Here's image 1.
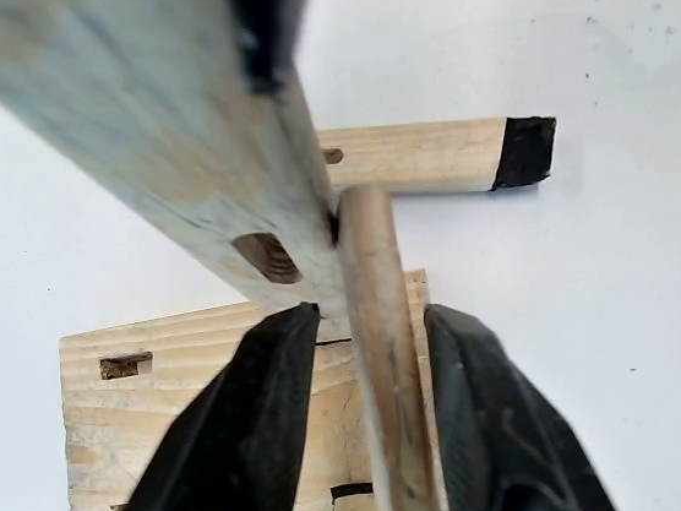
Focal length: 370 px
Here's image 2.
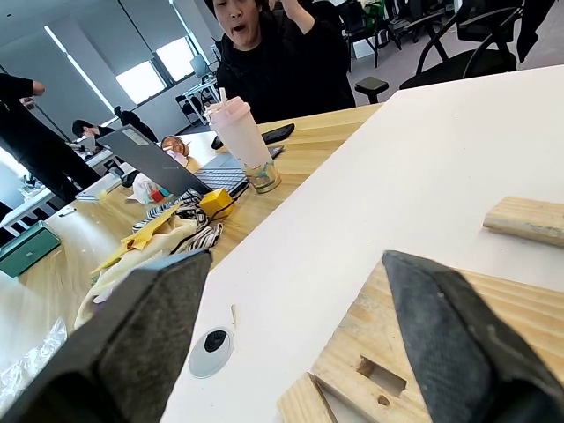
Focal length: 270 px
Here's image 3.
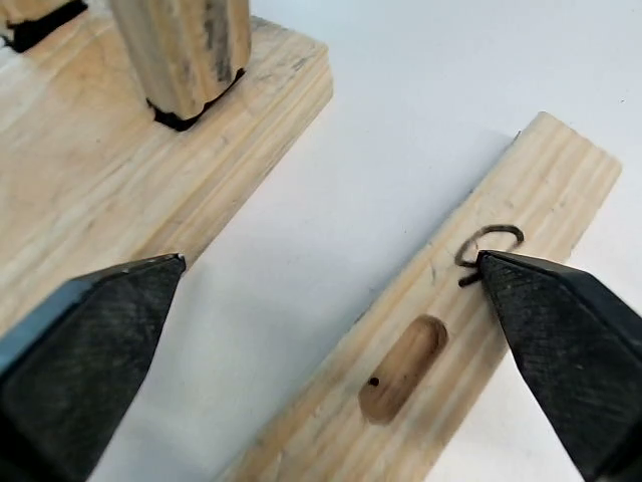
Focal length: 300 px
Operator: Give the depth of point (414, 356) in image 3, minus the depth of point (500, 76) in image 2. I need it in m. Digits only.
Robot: -0.392
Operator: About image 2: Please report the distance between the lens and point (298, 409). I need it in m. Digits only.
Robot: 0.201
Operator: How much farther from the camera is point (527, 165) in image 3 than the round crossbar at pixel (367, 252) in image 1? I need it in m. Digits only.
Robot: 0.029
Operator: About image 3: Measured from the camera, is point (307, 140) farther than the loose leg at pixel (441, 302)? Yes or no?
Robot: yes
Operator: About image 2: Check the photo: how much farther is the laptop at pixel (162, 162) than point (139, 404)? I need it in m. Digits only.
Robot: 0.553
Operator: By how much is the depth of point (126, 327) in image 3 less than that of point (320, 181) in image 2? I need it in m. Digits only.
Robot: 0.407
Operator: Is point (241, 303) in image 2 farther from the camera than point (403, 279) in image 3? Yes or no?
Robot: yes
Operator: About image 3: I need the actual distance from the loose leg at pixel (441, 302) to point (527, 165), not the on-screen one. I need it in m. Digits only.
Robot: 0.064
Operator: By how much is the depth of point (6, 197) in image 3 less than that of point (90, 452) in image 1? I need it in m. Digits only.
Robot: 0.109
